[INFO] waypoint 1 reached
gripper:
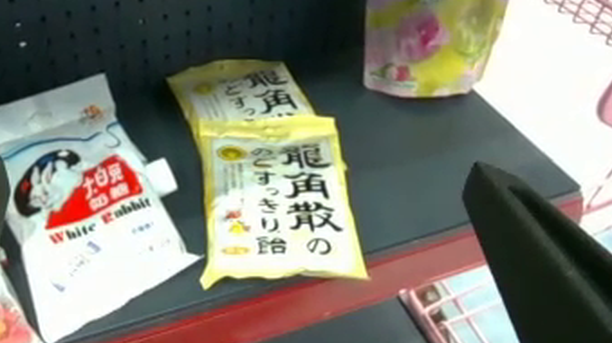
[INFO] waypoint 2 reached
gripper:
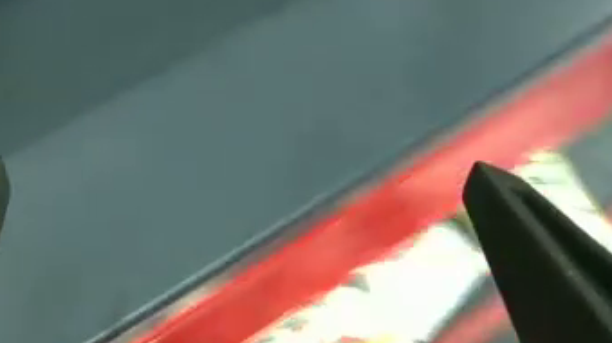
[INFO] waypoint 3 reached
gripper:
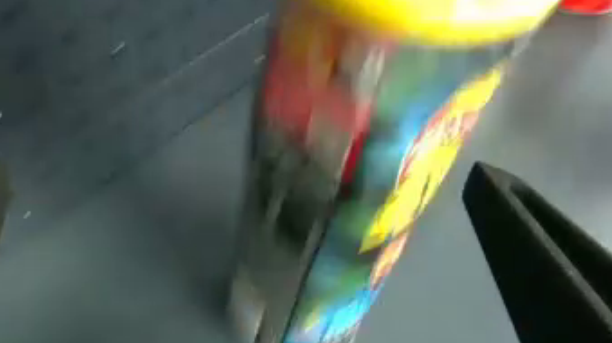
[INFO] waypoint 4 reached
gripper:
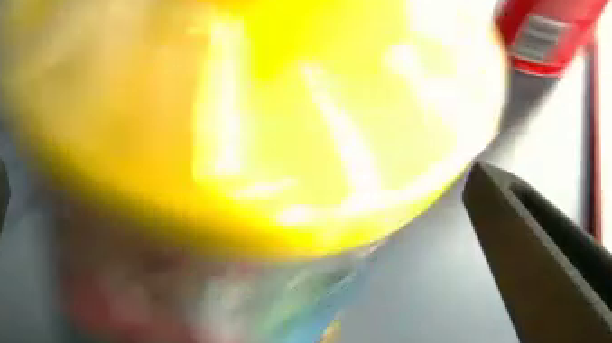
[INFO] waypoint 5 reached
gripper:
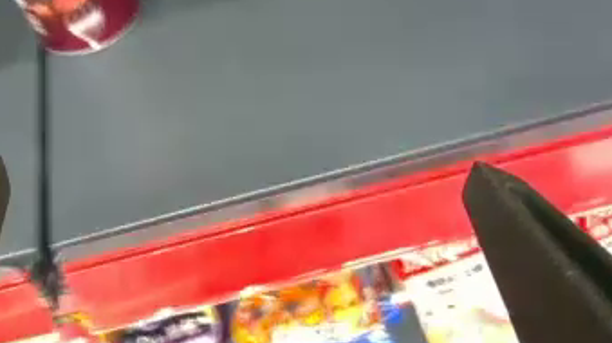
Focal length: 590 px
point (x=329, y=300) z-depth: 0.620 meters.
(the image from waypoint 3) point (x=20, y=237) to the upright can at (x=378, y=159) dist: 0.215 meters.
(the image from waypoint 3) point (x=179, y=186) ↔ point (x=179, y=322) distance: 0.087 meters.
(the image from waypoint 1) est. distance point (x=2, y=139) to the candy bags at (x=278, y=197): 0.244 meters.
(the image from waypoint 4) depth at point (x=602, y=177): 0.383 meters.
